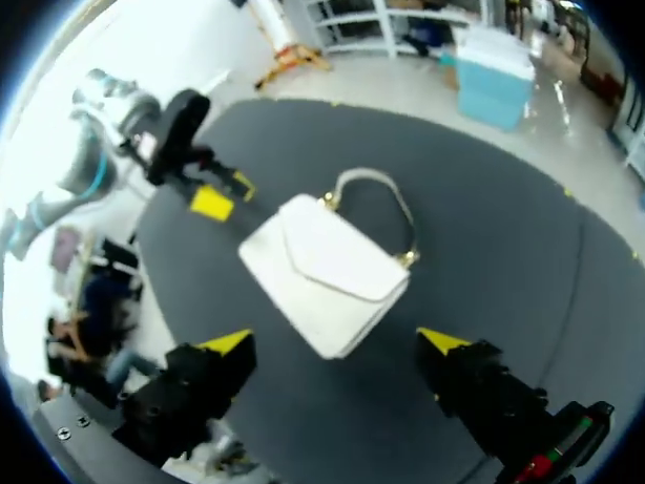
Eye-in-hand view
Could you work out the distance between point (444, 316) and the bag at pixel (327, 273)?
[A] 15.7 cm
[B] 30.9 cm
[A]
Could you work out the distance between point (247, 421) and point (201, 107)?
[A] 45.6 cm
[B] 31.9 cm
[A]
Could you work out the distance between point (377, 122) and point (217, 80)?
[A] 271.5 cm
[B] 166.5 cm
[A]
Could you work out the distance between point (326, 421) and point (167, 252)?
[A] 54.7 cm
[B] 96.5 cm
[A]
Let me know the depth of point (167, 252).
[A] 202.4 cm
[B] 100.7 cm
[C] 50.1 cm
[C]
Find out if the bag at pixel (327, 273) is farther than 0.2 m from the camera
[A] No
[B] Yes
[B]
